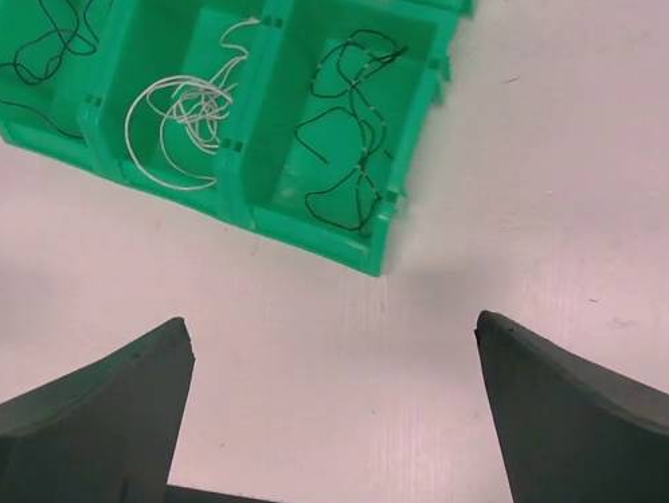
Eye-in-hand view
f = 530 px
point (177,101) depth estimate = 44.5 cm
lens-to-point (443,170) distance = 40.7 cm
lens-to-point (321,53) distance = 42.0 cm
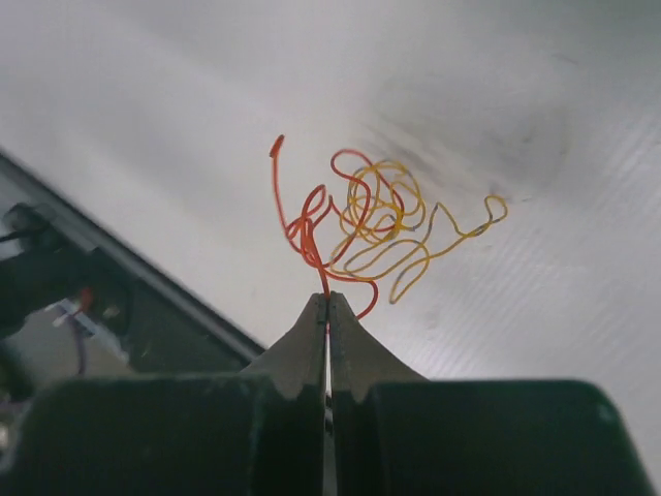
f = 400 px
point (181,52) depth estimate = 27.5 cm
lens-to-point (138,248) distance = 38.2 cm
lens-to-point (418,173) distance = 22.3 cm
